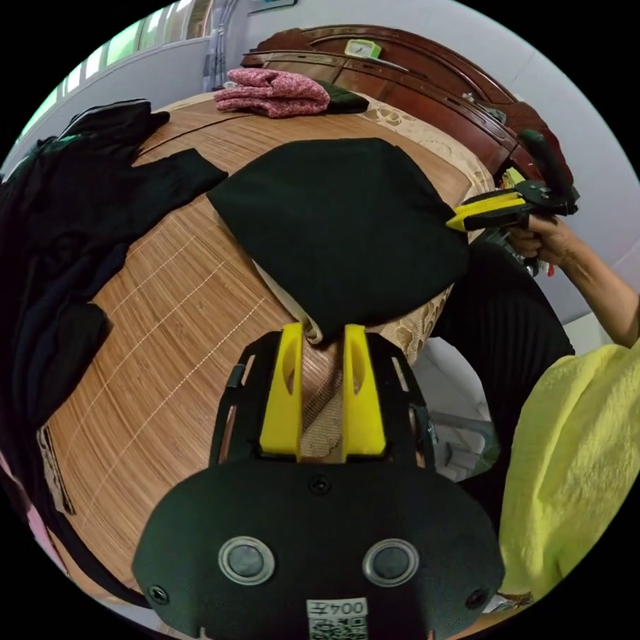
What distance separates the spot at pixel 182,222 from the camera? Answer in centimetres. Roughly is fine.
From the viewpoint of this photo, the spot at pixel 182,222 is 24 centimetres away.
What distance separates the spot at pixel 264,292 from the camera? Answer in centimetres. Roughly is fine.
From the viewpoint of this photo, the spot at pixel 264,292 is 21 centimetres away.
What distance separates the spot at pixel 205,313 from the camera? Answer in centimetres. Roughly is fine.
From the viewpoint of this photo, the spot at pixel 205,313 is 19 centimetres away.
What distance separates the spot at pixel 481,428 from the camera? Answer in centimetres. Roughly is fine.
From the viewpoint of this photo, the spot at pixel 481,428 is 37 centimetres away.
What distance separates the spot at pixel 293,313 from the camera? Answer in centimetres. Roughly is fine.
From the viewpoint of this photo, the spot at pixel 293,313 is 20 centimetres away.
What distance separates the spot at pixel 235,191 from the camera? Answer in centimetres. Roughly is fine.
From the viewpoint of this photo, the spot at pixel 235,191 is 20 centimetres away.
